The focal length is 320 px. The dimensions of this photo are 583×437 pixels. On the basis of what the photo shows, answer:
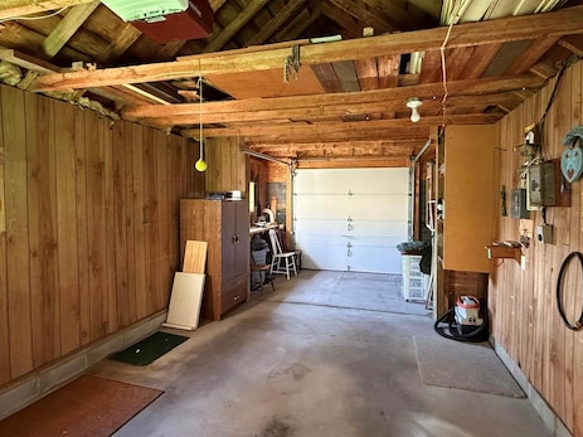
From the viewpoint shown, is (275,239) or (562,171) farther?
(275,239)

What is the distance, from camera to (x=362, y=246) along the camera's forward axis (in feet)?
22.6

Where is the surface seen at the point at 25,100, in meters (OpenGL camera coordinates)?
(-2.03, 0.91, -2.50)

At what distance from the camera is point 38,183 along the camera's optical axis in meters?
2.63

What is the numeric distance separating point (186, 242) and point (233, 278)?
820 millimetres

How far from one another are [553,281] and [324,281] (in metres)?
4.29

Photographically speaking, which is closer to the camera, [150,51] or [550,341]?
[550,341]

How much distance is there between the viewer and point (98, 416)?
2.37 m

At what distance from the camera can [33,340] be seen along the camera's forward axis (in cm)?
263

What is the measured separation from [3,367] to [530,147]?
163 inches

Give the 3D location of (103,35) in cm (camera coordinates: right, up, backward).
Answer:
(-133, 131, -229)

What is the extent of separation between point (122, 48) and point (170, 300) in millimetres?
2954

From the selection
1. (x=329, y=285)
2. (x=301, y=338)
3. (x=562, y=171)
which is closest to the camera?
(x=562, y=171)

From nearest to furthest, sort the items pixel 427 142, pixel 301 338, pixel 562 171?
pixel 562 171 → pixel 301 338 → pixel 427 142

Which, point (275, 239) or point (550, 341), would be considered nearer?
point (550, 341)

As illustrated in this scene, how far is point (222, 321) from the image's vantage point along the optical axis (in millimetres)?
4159

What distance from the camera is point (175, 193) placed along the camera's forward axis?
430 centimetres

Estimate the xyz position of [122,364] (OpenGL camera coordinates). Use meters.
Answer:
(-1.58, -1.37, -3.12)

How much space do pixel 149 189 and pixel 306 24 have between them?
8.23ft

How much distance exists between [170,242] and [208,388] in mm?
2093

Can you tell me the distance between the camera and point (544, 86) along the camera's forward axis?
86.4 inches

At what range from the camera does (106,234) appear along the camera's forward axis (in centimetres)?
329

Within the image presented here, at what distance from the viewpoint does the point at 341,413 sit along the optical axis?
7.73 ft
